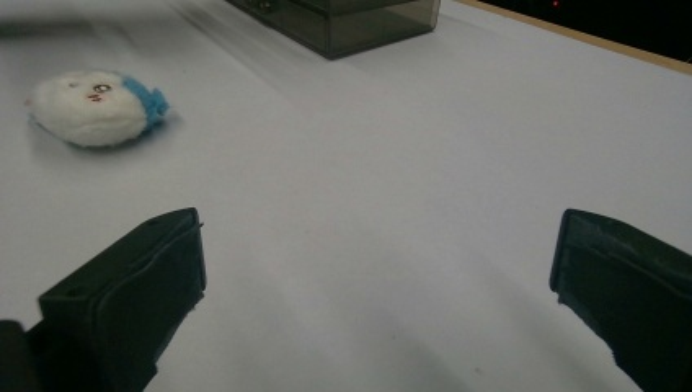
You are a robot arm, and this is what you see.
- lens-to-pixel (630, 332) distance: 6.9 cm
- pixel (514, 301) range from camera: 13.8 cm
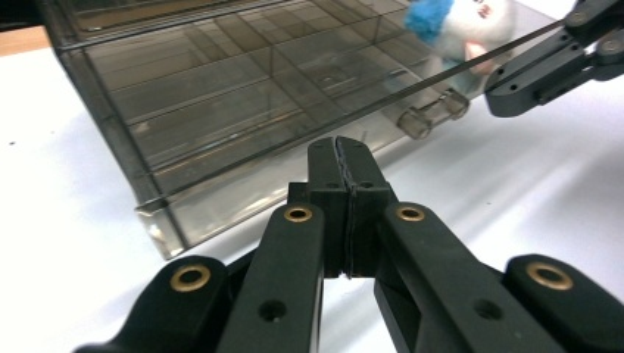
- lens-to-pixel (599, 196) distance: 22.3 cm
- pixel (605, 113) range from camera: 29.2 cm
